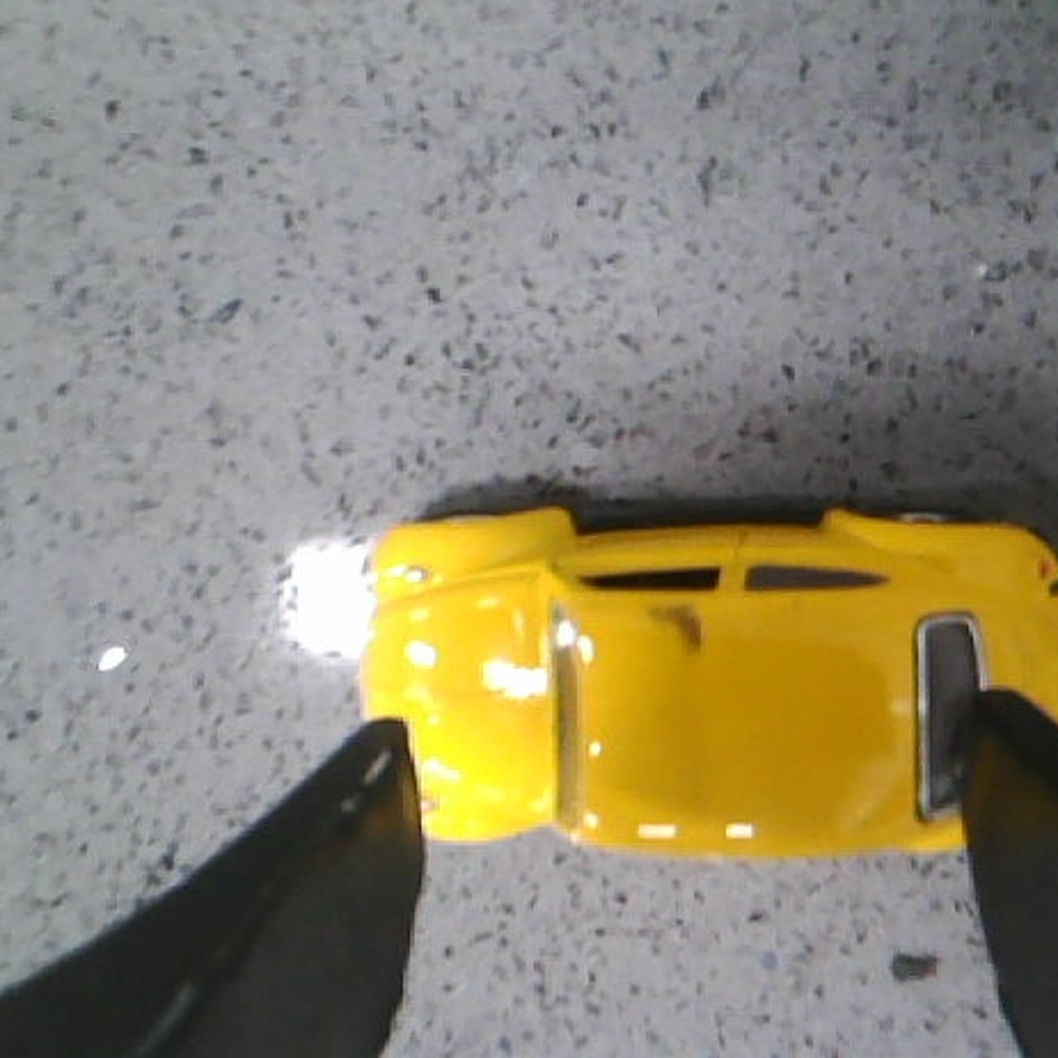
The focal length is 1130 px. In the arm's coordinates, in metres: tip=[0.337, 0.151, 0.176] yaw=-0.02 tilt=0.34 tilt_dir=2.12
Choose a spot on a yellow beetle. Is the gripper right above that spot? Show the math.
Yellow beetle: pixel (727, 690)
Going straight down, the gripper lands at: (748, 718)
Gap right in the picture ≈ -0.002 m
Gap up in the picture ≈ 0.004 m
Picture right, in the arm's axes = (cos(yaw), sin(yaw)) = (cos(-0.02), sin(-0.02)) = (1.000, -0.020)
Picture up, in the arm's axes = (-sin(yaw), cos(yaw)) = (0.020, 1.000)
Move = gap right × picture right + gap up × picture up = -0.002 × (1.000, -0.020) + 0.004 × (0.020, 1.000) = (-0.002, 0.004) m
Goal = tip + move = (0.337, 0.151) + (-0.002, 0.004) = (0.335, 0.155) m
Distance to move = √((-0.002)² + 0.004²) = 0.004 m
Lined up (within 0.02 m)? 0.004 < 0.02, so yes
